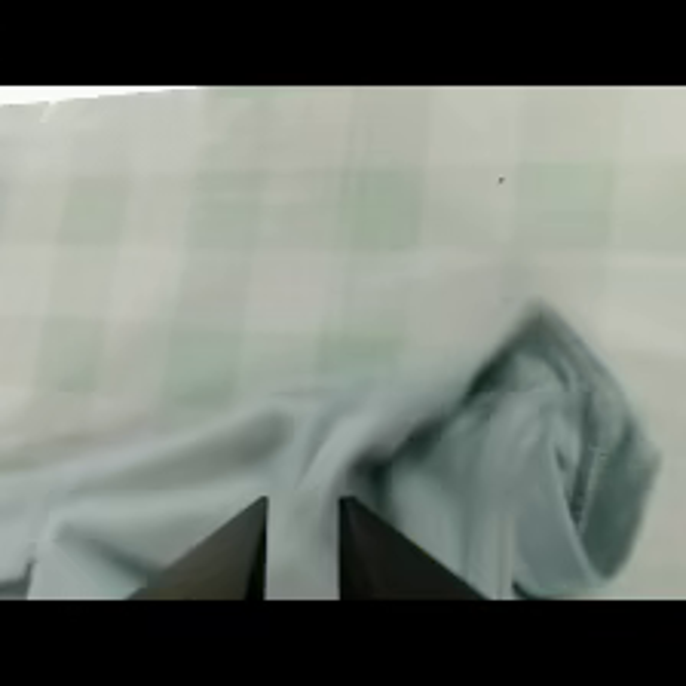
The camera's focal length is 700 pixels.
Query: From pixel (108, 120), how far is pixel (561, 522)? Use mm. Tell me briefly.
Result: Roughly 304 mm in a straight line.
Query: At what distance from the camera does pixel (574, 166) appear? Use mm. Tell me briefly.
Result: Roughly 292 mm from the viewpoint.
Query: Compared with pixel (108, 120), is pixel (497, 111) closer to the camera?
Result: yep
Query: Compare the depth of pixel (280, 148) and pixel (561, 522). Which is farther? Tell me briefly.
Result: Looks like pixel (280, 148).
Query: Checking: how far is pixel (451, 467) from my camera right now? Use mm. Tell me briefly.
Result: About 291 mm.
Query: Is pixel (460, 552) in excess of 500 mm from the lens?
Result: nope
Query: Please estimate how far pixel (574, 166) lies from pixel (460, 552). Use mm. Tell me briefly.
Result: About 166 mm apart.
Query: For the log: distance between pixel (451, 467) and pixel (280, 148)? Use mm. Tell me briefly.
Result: roughly 174 mm
